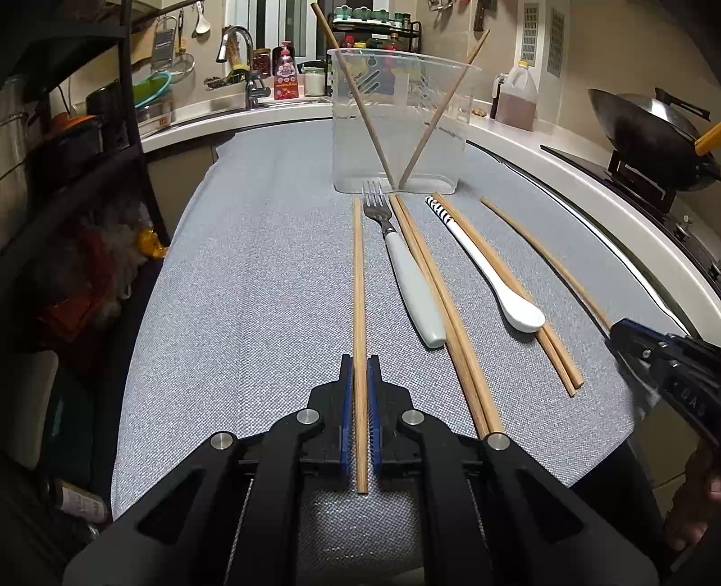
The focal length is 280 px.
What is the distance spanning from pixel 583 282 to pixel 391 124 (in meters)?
0.237

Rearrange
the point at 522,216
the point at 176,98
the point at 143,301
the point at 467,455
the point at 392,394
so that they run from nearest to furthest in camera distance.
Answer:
the point at 467,455, the point at 392,394, the point at 522,216, the point at 143,301, the point at 176,98

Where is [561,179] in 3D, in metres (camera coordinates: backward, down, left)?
(-0.298, -0.164, -0.291)

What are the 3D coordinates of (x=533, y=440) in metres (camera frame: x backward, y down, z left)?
(-0.100, 0.071, -0.083)

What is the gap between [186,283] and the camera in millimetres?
169

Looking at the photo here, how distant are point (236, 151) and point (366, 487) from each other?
21.15 inches

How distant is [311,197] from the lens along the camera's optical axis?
268 mm

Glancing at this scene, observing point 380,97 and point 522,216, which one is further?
point 522,216

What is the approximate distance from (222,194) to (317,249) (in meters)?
0.175

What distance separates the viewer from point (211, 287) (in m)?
0.168

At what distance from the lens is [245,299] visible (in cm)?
16.1

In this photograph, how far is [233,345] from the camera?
5.35 inches

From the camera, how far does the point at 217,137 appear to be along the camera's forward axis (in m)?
0.586

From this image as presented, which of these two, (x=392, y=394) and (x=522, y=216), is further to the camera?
(x=522, y=216)

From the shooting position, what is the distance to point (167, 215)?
684mm

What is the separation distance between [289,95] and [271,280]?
3.803 ft

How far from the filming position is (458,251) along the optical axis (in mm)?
207

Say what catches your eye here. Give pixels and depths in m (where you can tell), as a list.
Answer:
- fork (406,271): 0.172 m
- grey tabletop (253,280): 0.174 m
- white spoon (491,271): 0.182 m
- clear plastic container (399,122)
- single chopstick (358,289): 0.170 m
